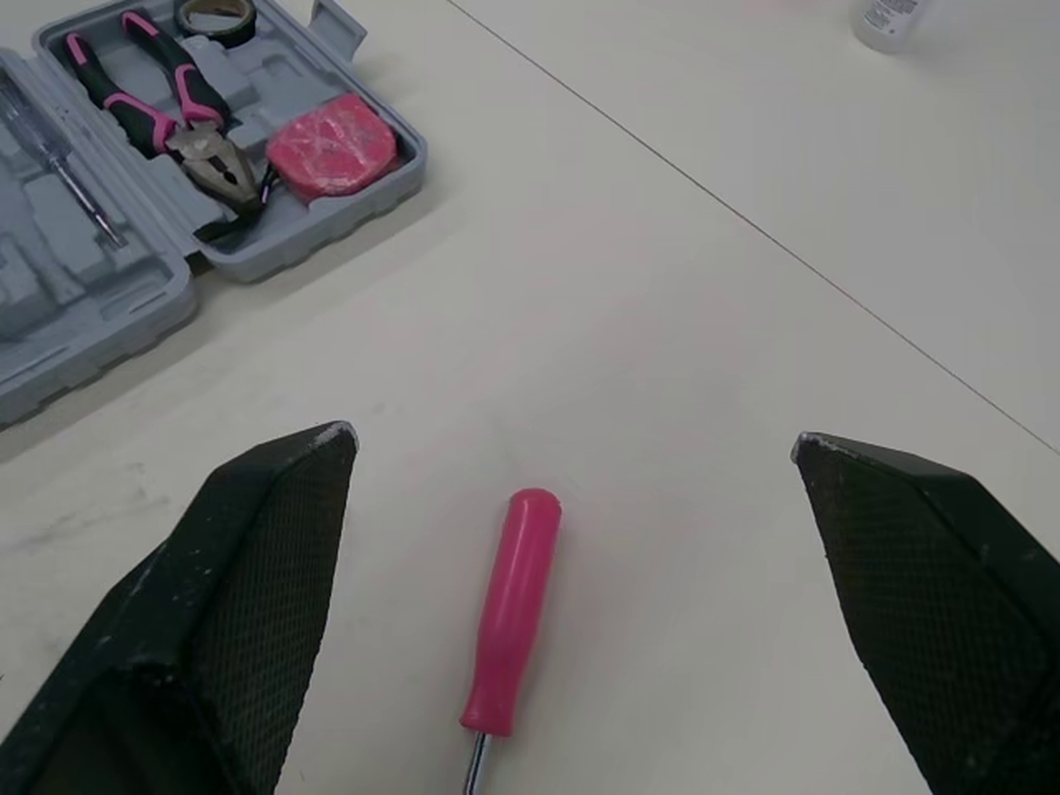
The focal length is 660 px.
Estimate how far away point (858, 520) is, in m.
0.09
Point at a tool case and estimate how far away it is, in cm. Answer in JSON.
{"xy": [120, 298], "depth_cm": 28.0}
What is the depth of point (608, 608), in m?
0.24
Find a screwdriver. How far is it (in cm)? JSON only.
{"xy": [509, 620], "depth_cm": 22.1}
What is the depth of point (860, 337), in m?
0.32
